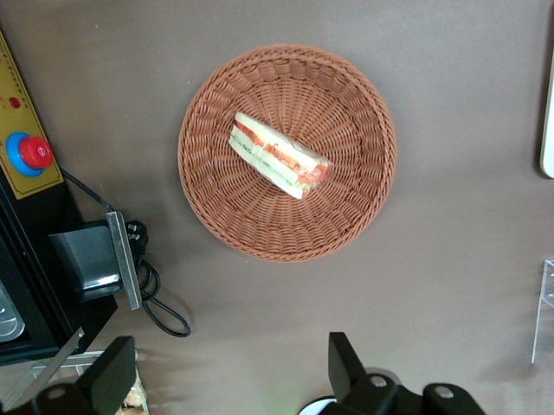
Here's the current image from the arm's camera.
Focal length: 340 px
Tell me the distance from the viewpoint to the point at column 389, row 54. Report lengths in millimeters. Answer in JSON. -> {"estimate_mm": 463}
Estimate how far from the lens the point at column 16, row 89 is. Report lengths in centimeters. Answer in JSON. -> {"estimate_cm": 44.8}
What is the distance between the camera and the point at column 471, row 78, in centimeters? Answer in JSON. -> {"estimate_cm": 47.3}
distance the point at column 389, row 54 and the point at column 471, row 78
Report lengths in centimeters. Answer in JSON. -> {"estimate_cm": 12.3}
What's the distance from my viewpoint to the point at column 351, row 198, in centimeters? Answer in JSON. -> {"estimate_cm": 51.1}
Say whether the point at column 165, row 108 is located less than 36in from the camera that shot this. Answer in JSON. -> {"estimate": true}
